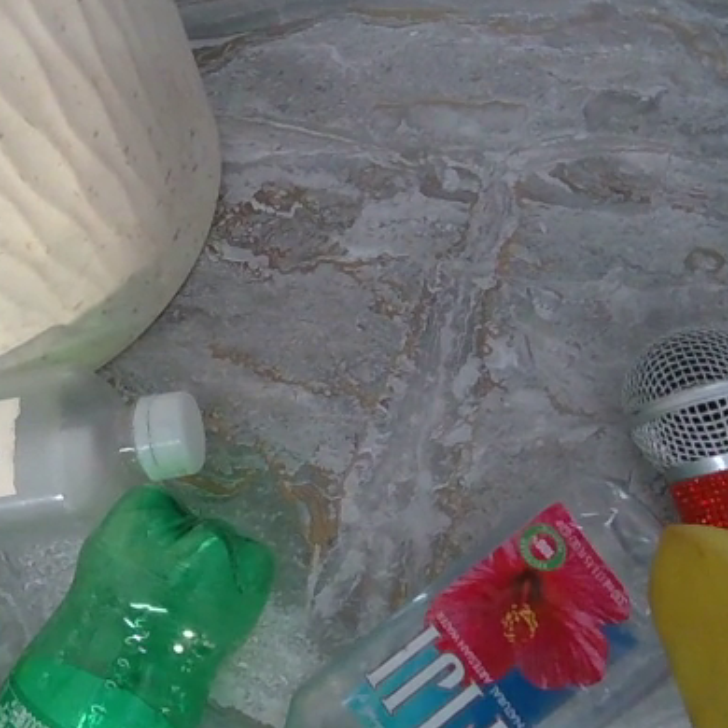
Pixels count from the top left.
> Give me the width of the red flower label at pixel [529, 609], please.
4.8 cm
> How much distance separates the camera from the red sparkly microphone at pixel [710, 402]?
21.5 cm
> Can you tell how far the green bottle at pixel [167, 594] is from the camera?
21.8 cm
